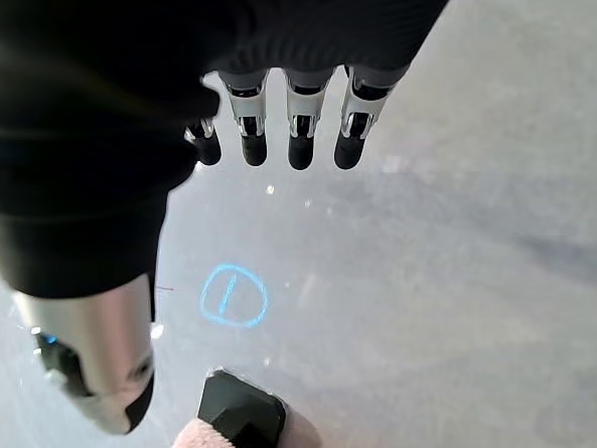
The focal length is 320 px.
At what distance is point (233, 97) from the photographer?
0.143 metres

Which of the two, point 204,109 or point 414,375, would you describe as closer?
point 204,109

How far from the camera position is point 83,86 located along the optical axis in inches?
1.71

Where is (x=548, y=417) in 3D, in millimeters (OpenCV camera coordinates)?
(148, 115, 194)

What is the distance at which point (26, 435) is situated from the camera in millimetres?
395

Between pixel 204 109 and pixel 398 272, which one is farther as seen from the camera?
pixel 398 272

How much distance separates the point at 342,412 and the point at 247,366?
0.087m

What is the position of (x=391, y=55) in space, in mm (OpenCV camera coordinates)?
(25, -46, 91)

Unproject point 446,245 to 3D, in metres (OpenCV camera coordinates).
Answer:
(0.098, 0.014, 0.219)

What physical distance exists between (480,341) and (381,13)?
0.206 m

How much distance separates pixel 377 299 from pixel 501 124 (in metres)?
0.138

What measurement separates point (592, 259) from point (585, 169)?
5.1 cm

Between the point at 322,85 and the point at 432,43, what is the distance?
13.4 centimetres

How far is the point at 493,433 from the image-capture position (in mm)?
204

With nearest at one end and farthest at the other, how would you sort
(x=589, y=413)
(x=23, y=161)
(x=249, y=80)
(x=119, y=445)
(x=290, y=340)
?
(x=23, y=161) < (x=249, y=80) < (x=589, y=413) < (x=290, y=340) < (x=119, y=445)

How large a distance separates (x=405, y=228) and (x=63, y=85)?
0.709 ft

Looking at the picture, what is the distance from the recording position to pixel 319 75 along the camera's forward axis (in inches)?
4.97

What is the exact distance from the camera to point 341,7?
7.0cm

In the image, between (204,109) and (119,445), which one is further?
(119,445)

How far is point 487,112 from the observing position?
21.4 centimetres

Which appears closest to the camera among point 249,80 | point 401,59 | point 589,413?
point 401,59

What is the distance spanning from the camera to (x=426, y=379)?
0.220m

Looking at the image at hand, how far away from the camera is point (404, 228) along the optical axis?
22.9 cm
